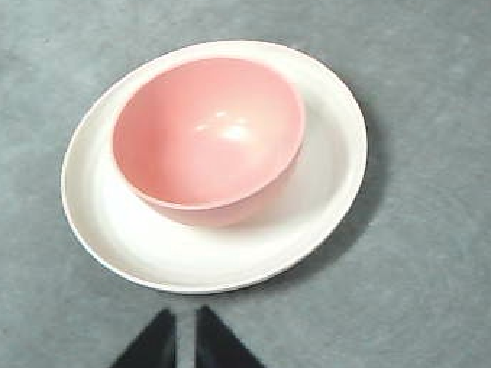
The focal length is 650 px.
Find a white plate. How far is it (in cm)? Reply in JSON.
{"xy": [162, 254], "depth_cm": 40.6}
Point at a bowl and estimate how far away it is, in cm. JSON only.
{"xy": [207, 135], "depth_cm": 43.9}
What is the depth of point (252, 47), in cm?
47.9
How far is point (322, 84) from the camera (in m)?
0.45
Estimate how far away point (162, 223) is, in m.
0.42
